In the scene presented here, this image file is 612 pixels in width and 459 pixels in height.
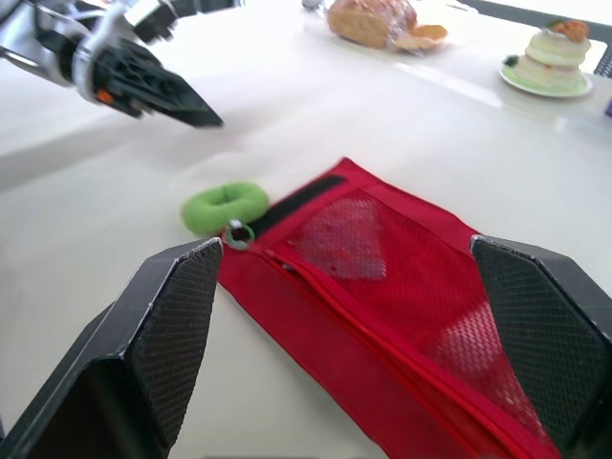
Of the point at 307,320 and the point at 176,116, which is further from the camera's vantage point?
the point at 176,116

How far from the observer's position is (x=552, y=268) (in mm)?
72

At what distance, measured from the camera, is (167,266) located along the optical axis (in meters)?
0.07

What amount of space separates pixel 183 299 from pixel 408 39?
61.9 centimetres

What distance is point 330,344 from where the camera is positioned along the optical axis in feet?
0.78

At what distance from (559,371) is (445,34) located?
2.090 ft

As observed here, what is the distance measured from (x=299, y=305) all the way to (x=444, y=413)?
0.11 metres

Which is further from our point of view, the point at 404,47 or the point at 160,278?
the point at 404,47

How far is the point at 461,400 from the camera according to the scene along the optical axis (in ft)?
0.67

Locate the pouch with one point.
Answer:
(403,316)

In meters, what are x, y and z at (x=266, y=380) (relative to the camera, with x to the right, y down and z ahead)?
(-0.025, 0.092, 0.227)

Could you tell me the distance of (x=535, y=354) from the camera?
7.3cm

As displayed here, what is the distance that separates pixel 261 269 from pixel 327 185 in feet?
0.36

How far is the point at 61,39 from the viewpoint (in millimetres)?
338

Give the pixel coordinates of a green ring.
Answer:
(227, 207)

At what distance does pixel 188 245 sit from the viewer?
92mm

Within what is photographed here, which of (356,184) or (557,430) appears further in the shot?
(356,184)

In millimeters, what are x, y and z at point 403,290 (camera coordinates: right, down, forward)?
(66, 42, 258)

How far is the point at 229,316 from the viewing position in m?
0.26
